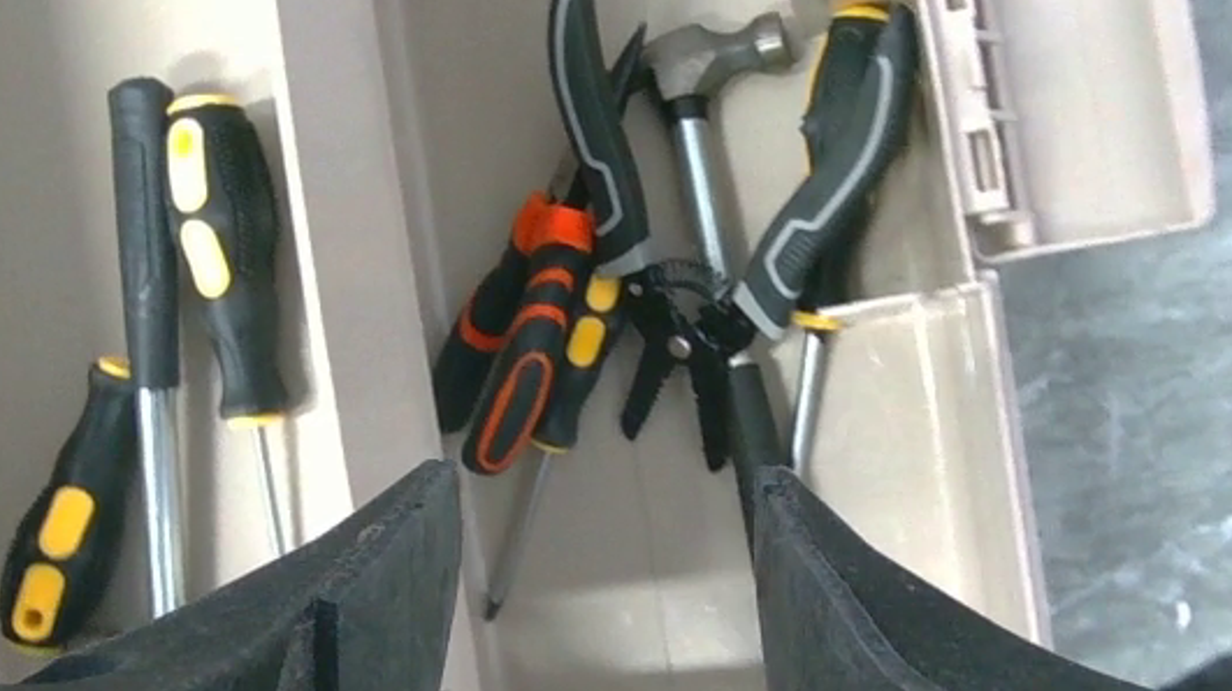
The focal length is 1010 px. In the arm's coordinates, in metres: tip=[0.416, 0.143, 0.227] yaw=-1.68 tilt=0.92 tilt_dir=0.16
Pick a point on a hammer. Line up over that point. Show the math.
Hammer: at (713, 56)
Spot straight below the gripper: (834, 412)
Error right in the picture ≈ -0.036 m
Error up in the picture ≈ 0.122 m
Picture right, in the arm's axes = (cos(yaw), sin(yaw)) = (cos(-1.68), sin(-1.68)) = (-0.109, -0.994)
Picture up, in the arm's axes = (-sin(yaw), cos(yaw)) = (0.994, -0.109)
Move = error right · picture right + error up · picture up = -0.036 · (-0.109, -0.994) + 0.122 · (0.994, -0.109) = (0.125, 0.022) m
New position = tip + move = (0.416, 0.143) + (0.125, 0.022) = (0.541, 0.165) m
Length of the move = √(0.125² + 0.022²) = 0.127 m
Lined up before the move (within 0.02 m)? 0.127 ≥ 0.02, so no
